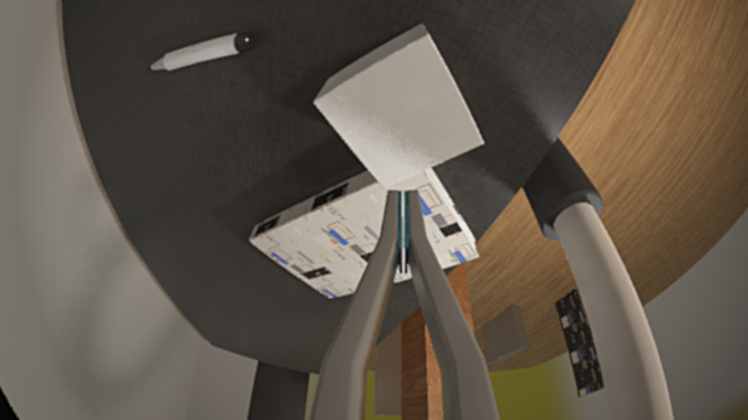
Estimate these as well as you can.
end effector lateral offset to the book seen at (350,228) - Left 5.4 cm
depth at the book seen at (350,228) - 29.4 cm
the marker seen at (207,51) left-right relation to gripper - Left
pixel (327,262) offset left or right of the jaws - Left 9.4 cm
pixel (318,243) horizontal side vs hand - Left
